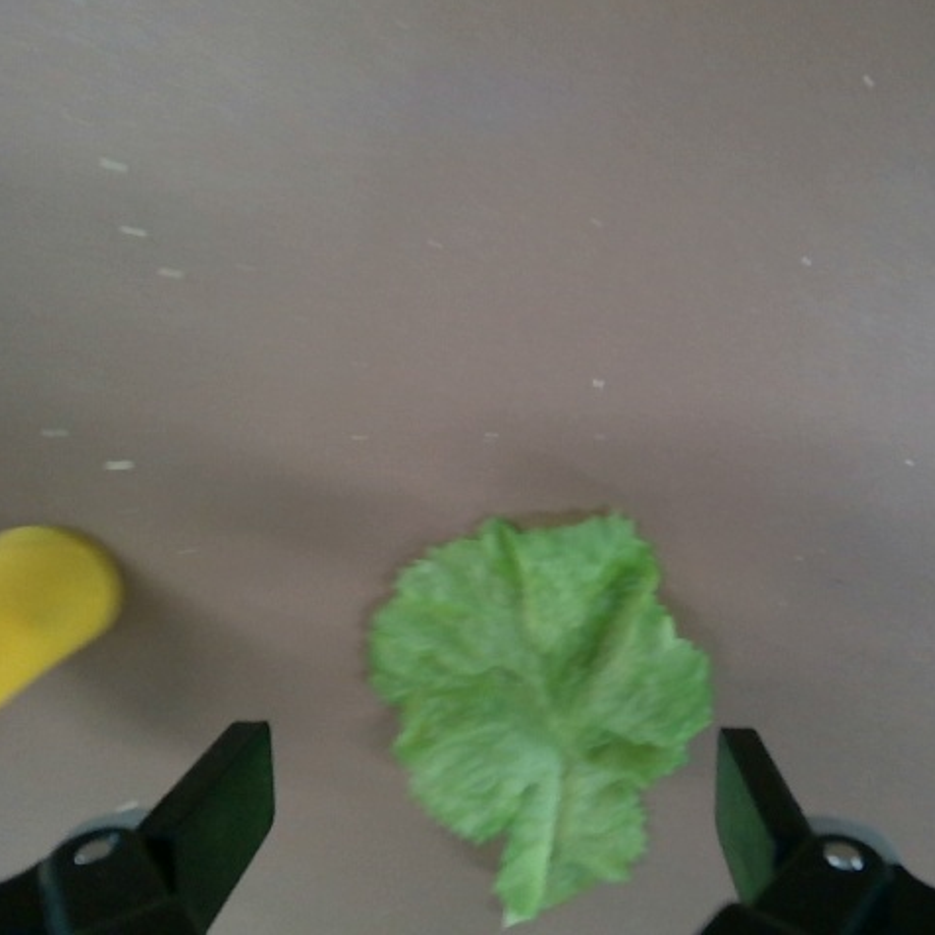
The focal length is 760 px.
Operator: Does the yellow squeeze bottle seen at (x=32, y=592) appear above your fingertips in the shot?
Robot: yes
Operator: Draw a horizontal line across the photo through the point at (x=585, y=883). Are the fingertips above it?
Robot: yes
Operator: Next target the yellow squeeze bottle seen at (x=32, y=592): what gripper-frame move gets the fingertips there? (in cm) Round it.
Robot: left by 15 / up by 1 / forward by 7
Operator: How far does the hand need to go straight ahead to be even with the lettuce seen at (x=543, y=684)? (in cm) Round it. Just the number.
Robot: 11
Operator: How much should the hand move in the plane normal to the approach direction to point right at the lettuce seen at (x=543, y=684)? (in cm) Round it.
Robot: right by 1 / down by 3
